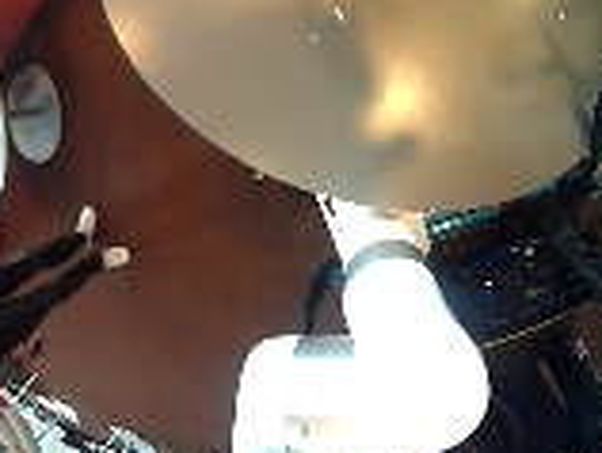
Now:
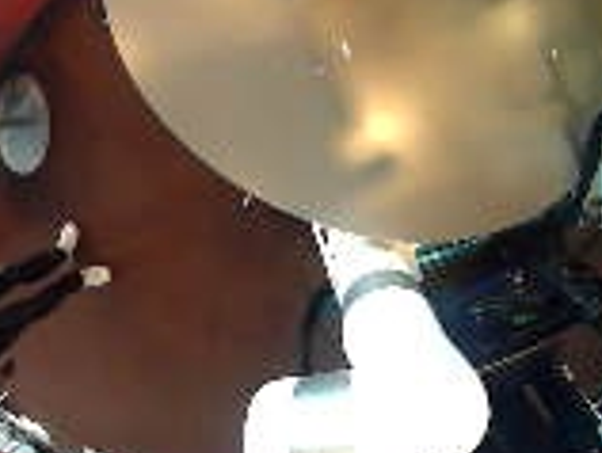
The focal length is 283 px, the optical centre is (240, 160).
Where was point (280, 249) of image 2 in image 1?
[292, 223]
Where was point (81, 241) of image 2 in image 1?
[100, 224]
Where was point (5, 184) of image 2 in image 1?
[22, 173]
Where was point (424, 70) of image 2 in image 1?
[424, 35]
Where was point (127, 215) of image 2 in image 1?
[142, 195]
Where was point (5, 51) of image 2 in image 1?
[11, 44]
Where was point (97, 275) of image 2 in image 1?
[117, 256]
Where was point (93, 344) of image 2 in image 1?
[116, 323]
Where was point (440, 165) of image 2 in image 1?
[443, 133]
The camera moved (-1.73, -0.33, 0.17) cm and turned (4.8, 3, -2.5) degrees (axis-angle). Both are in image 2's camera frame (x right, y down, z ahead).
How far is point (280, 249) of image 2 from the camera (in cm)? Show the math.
Same point in image 1: (292, 223)
Lens distortion: small
Without the rotation = (292, 223) rotated by (-4.8, -3, 2.5) degrees = (274, 250)
Shift in x = 274 - 280 = -6 px, too small to triangulate
Estimated depth ≈ 114.8 cm
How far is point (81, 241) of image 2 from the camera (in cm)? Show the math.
Same point in image 1: (100, 224)
Lens distortion: too large to triangulate
Estimated depth ≈ 143.1 cm
